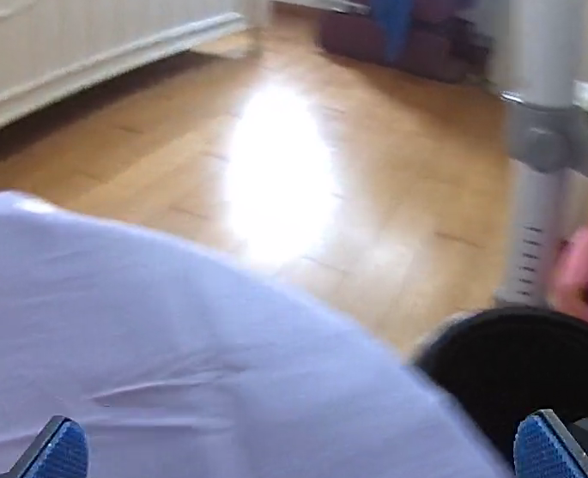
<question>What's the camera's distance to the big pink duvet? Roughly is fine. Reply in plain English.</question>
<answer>I don't see a big pink duvet.</answer>
